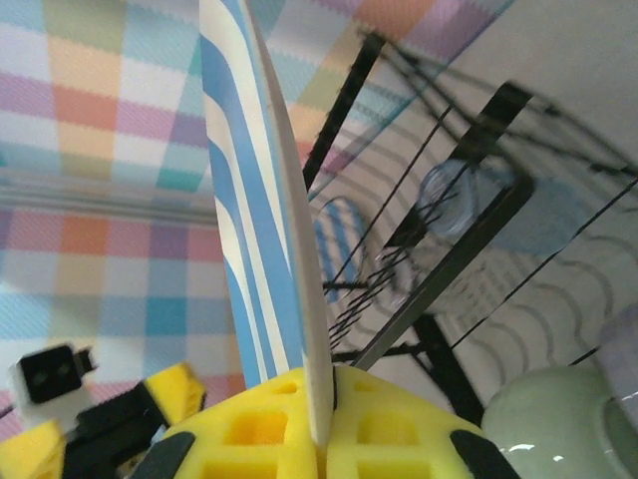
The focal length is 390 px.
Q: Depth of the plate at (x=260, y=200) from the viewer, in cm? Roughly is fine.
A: approx. 12 cm
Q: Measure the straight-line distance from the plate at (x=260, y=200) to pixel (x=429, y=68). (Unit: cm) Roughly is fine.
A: approx. 58 cm
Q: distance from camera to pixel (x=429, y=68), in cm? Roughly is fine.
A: approx. 61 cm
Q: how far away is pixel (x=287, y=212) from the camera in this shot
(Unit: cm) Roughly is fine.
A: approx. 7 cm
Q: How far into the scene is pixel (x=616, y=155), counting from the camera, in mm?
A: approx. 371 mm
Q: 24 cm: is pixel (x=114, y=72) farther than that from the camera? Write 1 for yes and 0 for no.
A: 1
